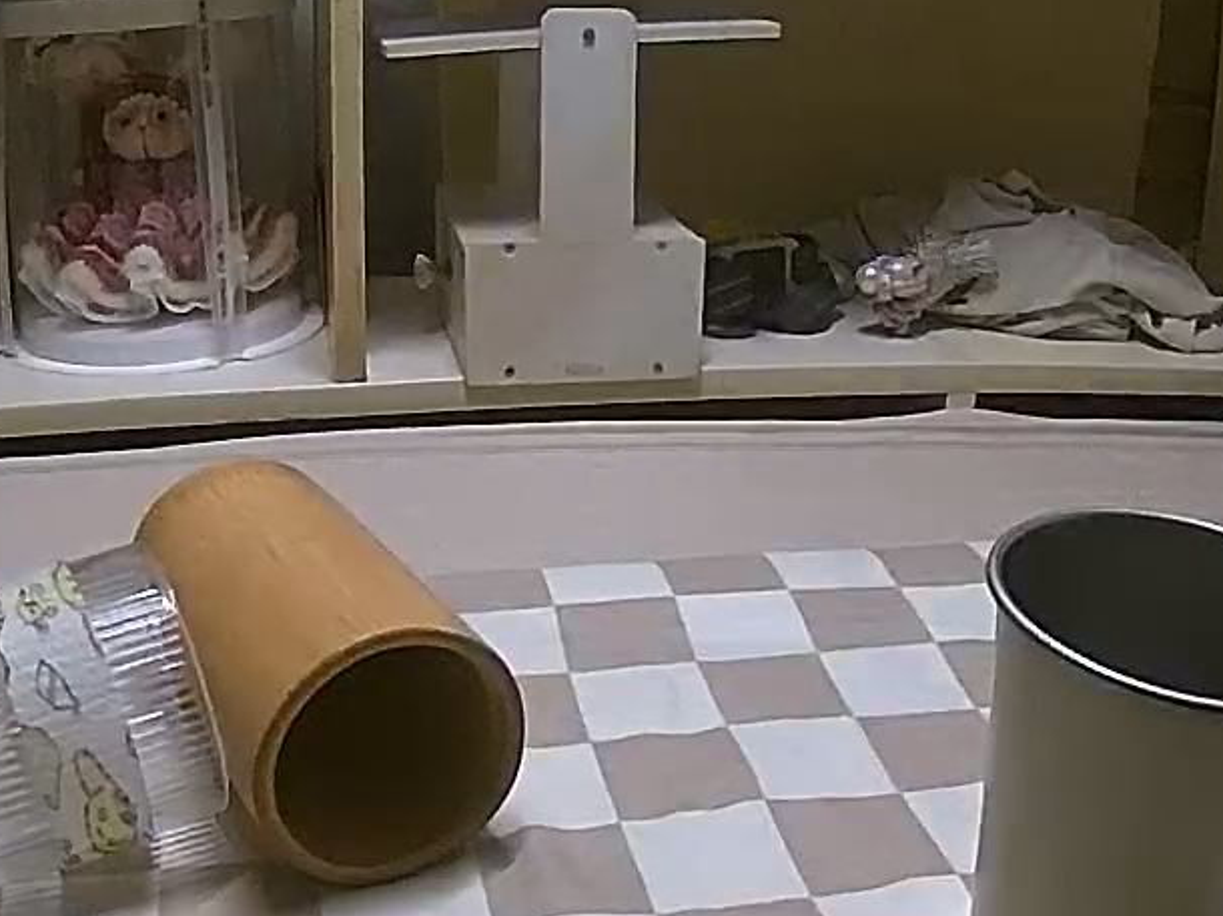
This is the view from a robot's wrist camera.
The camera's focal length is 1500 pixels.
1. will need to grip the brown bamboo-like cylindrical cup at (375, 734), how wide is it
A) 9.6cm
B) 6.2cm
B)
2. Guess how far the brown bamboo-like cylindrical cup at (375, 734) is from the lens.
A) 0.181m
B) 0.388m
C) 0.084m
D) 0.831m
B)
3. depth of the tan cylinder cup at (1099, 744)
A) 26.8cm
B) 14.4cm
A)
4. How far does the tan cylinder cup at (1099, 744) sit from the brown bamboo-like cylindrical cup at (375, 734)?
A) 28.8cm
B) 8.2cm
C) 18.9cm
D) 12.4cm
C)
